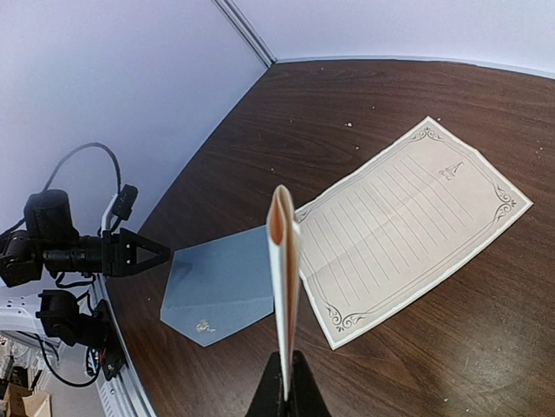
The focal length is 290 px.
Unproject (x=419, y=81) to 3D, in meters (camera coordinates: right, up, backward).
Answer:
(0.217, 0.197, -0.401)

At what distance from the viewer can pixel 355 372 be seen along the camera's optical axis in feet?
0.803

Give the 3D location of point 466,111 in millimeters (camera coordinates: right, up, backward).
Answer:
(247, 126, -325)

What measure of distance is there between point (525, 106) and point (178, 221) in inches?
23.85

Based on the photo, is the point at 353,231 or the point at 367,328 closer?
the point at 367,328

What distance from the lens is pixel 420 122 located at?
359 millimetres

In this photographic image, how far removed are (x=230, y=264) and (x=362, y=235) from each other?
0.635ft

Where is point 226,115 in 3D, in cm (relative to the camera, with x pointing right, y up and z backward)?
(-13.3, 22.1, -68.5)

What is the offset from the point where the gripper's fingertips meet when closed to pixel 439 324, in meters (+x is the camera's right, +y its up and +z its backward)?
(0.142, -0.053, -0.135)

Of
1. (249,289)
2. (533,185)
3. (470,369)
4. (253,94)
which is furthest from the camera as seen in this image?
(253,94)

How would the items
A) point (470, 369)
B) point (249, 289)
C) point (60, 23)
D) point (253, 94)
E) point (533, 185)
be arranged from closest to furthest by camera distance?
point (470, 369)
point (533, 185)
point (249, 289)
point (60, 23)
point (253, 94)

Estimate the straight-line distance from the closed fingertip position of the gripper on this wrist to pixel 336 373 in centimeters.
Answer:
20.2

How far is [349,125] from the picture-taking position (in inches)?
17.01

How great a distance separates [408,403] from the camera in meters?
0.202

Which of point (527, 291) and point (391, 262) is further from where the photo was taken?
point (391, 262)

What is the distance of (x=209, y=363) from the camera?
337 millimetres

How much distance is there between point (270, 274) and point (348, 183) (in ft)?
0.498

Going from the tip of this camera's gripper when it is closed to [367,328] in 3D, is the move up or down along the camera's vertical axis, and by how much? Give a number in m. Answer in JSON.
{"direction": "down", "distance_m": 0.064}

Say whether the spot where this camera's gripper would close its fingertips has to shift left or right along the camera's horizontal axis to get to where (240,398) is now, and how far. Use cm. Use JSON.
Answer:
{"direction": "left", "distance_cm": 4.9}

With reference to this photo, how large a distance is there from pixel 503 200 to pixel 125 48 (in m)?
0.729

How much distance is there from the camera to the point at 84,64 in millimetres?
481

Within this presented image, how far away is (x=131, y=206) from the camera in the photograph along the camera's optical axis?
1.401ft

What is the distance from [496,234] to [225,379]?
0.342 metres

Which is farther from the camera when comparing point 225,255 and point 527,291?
point 225,255

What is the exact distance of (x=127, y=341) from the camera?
0.444 metres

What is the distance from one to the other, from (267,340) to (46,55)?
2.201 feet

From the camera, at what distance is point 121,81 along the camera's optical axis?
0.548 metres
